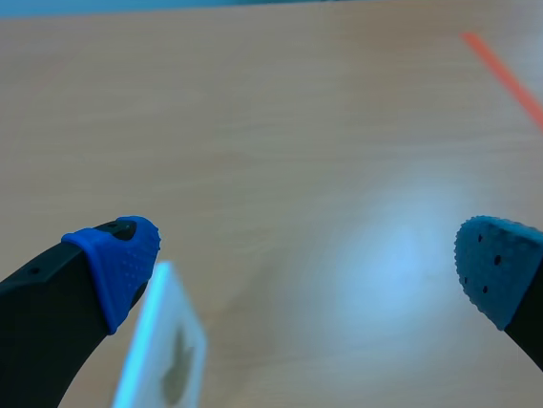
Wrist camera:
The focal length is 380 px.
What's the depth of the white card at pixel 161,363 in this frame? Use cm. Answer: 14.8
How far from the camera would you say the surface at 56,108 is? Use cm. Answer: 33.7
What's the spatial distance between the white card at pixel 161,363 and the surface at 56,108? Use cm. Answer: 28.2
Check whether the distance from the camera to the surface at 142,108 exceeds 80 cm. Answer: no
